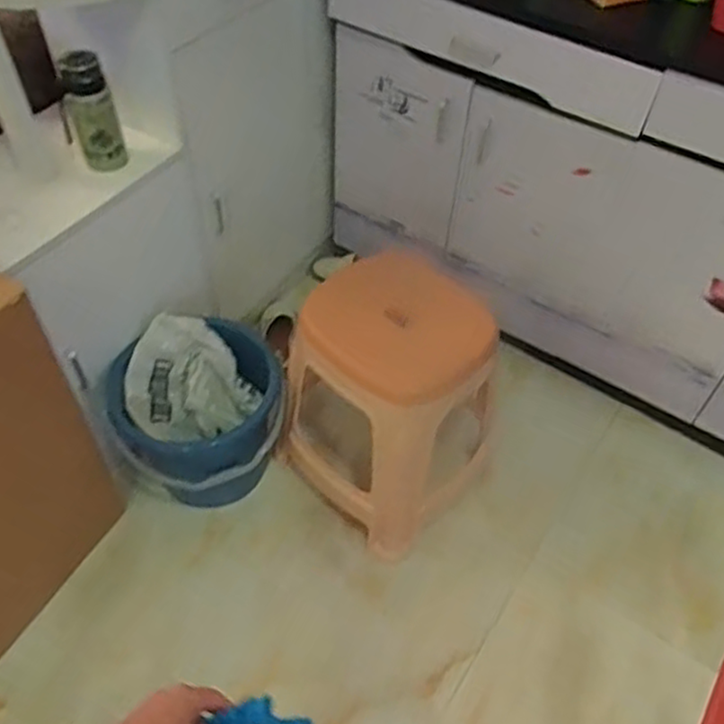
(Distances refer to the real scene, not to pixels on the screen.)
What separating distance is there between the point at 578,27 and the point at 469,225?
1.528 ft

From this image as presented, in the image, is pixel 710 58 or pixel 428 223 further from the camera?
pixel 428 223

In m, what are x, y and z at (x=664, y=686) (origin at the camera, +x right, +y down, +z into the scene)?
(0.609, 0.654, 1.394)

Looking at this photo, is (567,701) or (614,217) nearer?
(567,701)

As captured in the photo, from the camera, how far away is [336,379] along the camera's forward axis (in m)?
1.299

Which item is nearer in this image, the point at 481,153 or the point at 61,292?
the point at 61,292

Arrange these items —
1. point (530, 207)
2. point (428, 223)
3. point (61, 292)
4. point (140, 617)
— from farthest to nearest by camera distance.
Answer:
point (428, 223) > point (530, 207) > point (140, 617) > point (61, 292)

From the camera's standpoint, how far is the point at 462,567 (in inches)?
58.89

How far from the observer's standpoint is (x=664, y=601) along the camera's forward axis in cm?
151.8

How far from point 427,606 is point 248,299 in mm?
868

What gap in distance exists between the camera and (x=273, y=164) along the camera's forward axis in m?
1.589

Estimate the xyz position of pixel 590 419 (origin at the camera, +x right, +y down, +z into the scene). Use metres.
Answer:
(0.570, 0.142, 1.725)

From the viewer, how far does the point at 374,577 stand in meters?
1.481

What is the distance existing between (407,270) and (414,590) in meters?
0.688

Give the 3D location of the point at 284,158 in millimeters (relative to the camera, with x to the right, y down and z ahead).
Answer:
(-181, -474, 1613)

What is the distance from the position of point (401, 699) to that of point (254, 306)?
1021mm

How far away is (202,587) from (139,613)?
130 mm

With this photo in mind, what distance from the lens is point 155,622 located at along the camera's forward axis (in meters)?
1.392

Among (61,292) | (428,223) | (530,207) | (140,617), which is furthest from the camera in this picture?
(428,223)

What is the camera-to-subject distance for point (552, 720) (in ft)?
4.134

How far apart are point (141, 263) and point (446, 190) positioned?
0.721 meters

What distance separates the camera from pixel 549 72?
132.7cm

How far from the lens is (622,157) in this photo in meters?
1.363
